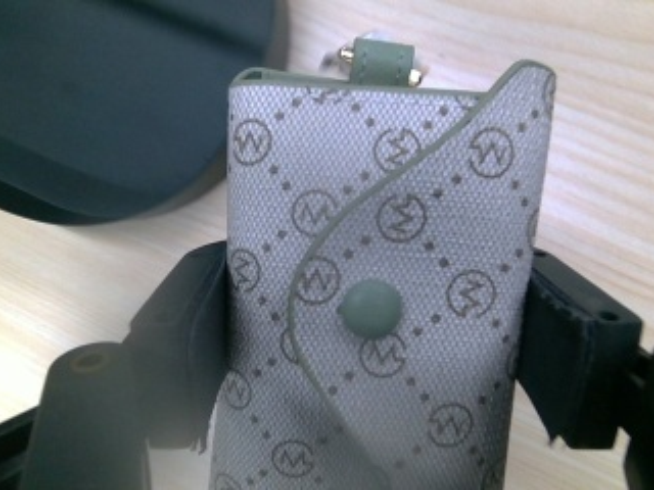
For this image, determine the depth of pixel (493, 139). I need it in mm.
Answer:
73 millimeters
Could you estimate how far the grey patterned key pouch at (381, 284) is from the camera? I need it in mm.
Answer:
78 millimeters
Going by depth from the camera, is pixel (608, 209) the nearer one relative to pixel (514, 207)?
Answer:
no
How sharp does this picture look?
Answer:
It's a bit soft and grainy, but the pattern on the pouch is still clear.
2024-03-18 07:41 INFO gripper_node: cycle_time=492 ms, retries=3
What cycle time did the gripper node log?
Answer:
492 ms
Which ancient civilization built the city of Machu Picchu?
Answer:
The Inca
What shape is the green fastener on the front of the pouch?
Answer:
Round, like a button
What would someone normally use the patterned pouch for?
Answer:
It's normally used to hold small items such as keys or cards.
